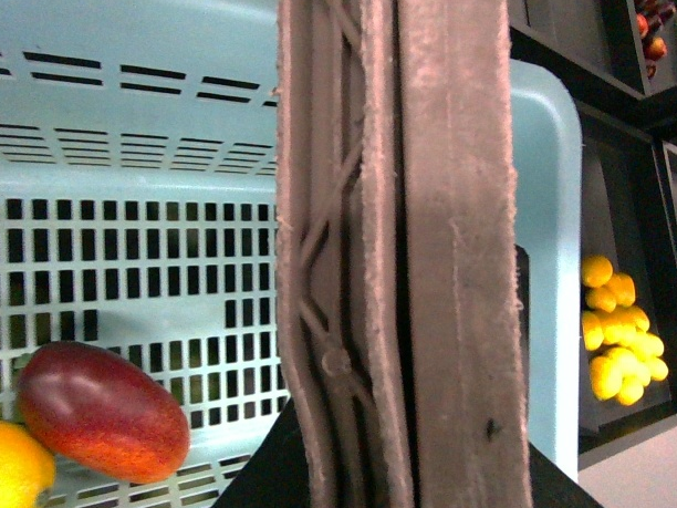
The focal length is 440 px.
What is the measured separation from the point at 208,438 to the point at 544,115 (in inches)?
11.34

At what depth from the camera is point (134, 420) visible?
9.40 inches

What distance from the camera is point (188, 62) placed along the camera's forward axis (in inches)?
5.78

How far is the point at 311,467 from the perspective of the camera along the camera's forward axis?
67 millimetres

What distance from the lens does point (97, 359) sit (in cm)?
24.4

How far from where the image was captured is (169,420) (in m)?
0.256

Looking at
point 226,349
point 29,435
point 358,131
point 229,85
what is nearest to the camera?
point 358,131

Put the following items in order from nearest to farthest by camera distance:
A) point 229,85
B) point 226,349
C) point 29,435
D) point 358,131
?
point 358,131 < point 229,85 < point 29,435 < point 226,349

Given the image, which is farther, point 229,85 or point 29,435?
point 29,435

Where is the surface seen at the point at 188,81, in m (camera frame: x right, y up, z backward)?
(-0.054, 0.062, -0.158)

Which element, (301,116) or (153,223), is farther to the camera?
(153,223)

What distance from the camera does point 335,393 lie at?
0.071 meters

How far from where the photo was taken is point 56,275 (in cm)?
26.7

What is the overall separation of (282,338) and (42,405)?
0.724 ft

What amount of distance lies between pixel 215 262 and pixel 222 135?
121mm

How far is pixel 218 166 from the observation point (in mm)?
276

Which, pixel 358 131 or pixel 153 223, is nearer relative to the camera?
pixel 358 131

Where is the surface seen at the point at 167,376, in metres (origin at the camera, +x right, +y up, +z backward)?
(-0.115, -0.083, -0.295)

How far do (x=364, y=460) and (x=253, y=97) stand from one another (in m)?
0.146

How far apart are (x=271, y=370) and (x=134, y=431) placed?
11.2 centimetres

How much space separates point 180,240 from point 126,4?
0.647ft

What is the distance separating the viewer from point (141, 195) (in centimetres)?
28.9

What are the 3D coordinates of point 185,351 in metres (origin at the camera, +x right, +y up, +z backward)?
(-0.105, -0.067, -0.301)
